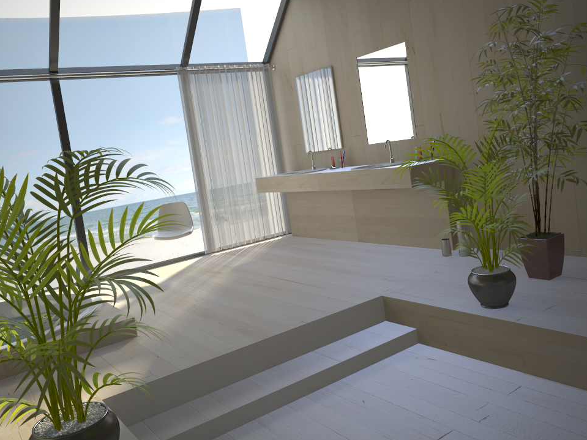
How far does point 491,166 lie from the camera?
2815mm

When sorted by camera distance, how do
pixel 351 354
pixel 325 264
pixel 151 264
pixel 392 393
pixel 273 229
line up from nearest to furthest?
pixel 392 393, pixel 351 354, pixel 325 264, pixel 151 264, pixel 273 229

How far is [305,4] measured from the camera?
18.9ft

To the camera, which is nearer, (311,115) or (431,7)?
(431,7)

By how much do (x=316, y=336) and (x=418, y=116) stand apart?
2.41 meters

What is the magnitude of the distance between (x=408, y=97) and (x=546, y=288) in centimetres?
224

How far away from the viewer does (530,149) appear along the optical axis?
331cm

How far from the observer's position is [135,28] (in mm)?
15300

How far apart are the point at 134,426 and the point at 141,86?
1416 cm

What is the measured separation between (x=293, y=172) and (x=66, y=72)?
101 inches

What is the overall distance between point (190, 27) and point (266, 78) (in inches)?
46.6

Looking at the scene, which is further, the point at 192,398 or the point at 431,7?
the point at 431,7

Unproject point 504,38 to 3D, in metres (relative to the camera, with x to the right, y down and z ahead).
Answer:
(1.57, -1.35, 3.98)

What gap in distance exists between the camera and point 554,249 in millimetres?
3402

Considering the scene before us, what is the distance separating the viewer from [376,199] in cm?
527

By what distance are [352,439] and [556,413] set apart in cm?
89

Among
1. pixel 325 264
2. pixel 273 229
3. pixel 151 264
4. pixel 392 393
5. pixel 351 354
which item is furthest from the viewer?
pixel 273 229

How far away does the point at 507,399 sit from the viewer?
8.55 feet

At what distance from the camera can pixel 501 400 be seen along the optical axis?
2.60 meters

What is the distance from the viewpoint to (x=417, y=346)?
338 cm

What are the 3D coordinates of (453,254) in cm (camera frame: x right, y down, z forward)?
(131, 28, 446)

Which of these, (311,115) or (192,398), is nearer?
(192,398)

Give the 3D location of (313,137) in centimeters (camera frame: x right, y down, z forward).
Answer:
(23, -92, 606)
